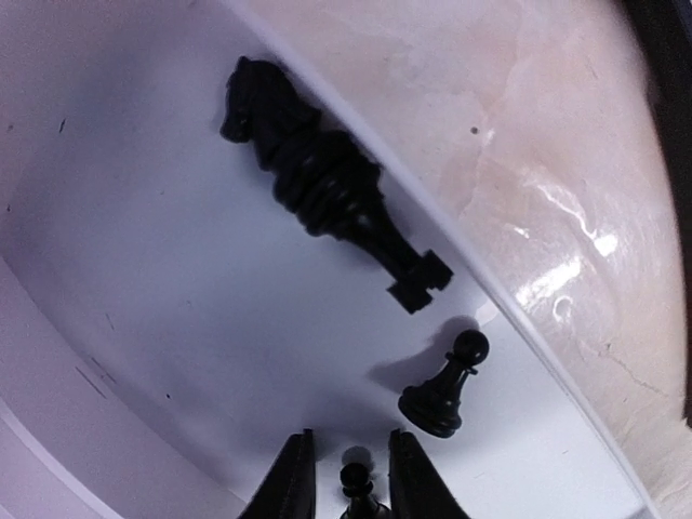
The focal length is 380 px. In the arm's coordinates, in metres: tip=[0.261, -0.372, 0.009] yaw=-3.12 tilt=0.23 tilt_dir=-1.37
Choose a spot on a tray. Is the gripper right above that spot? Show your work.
Tray: at (130, 324)
Where the gripper would land: (352, 446)
Gap right in the picture: about -0.058 m
Gap up in the picture: about 0.035 m
Picture right, in the arm's axes = (cos(yaw), sin(yaw)) = (cos(-3.12), sin(-3.12)) = (-1.000, -0.022)
Picture up, in the arm's axes = (-sin(yaw), cos(yaw)) = (0.022, -1.000)
Move = gap right * picture right + gap up * picture up = -0.058 * (-1.000, -0.022) + 0.035 * (0.022, -1.000) = (0.059, -0.034) m
Goal = tip + move = (0.261, -0.372) + (0.059, -0.034) = (0.320, -0.406) m
Distance to move = sqrt(0.059^2 + (-0.034)^2) = 0.068 m
Lined up (within 0.02 m)? 0.068 >= 0.02, so no
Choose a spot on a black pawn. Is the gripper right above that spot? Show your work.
Black pawn: at (357, 500)
Where the gripper would land: (352, 446)
Gap right in the picture: about 0.002 m
Gap up in the picture: about -0.018 m
Picture right, in the arm's axes = (cos(yaw), sin(yaw)) = (cos(-3.12), sin(-3.12)) = (-1.000, -0.022)
Picture up, in the arm's axes = (-sin(yaw), cos(yaw)) = (0.022, -1.000)
Move = gap right * picture right + gap up * picture up = 0.002 * (-1.000, -0.022) + (-0.018) * (0.022, -1.000) = (-0.002, 0.018) m
Goal = tip + move = (0.261, -0.372) + (-0.002, 0.018) = (0.259, -0.354) m
Distance to move = sqrt((-0.002)^2 + 0.018^2) = 0.018 m
Lined up (within 0.02 m)? 0.018 < 0.02, so yes
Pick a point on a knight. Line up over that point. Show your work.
Knight: at (258, 103)
Where the gripper would land: (352, 446)
Gap right in the picture: about -0.015 m
Gap up in the picture: about 0.084 m
Picture right, in the arm's axes = (cos(yaw), sin(yaw)) = (cos(-3.12), sin(-3.12)) = (-1.000, -0.022)
Picture up, in the arm's axes = (-sin(yaw), cos(yaw)) = (0.022, -1.000)
Move = gap right * picture right + gap up * picture up = -0.015 * (-1.000, -0.022) + 0.084 * (0.022, -1.000) = (0.017, -0.084) m
Goal = tip + move = (0.261, -0.372) + (0.017, -0.084) = (0.278, -0.456) m
Distance to move = sqrt(0.017^2 + (-0.084)^2) = 0.086 m
Lined up before the move (within 0.02 m)? 0.086 >= 0.02, so no
